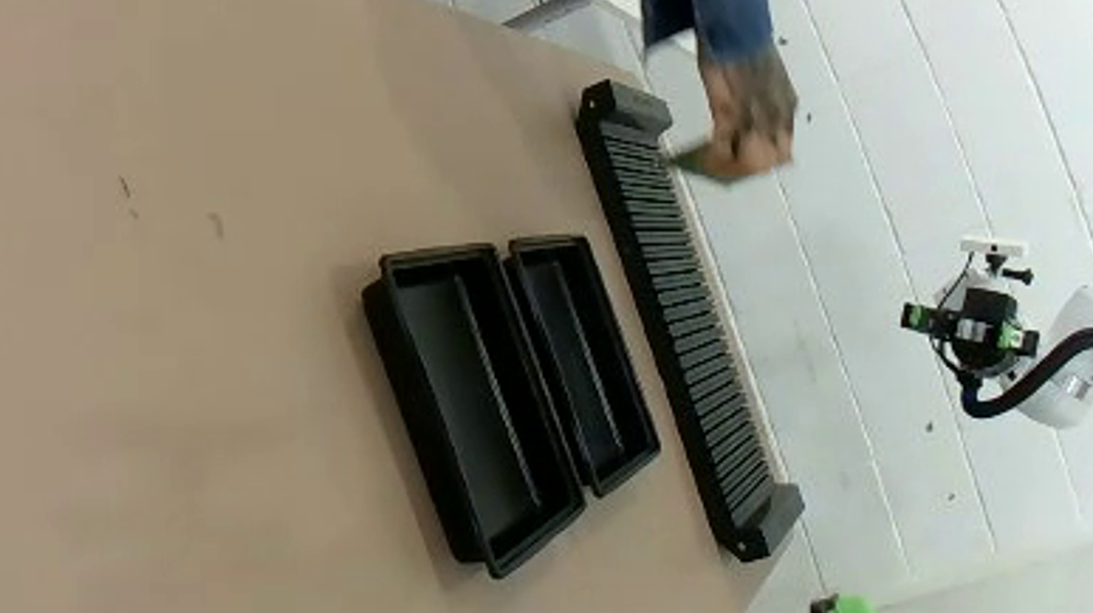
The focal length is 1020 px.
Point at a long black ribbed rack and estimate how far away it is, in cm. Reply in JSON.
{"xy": [619, 125], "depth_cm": 100.5}
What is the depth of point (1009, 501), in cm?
195.7
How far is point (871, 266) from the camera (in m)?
2.034
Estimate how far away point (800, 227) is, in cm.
208.7
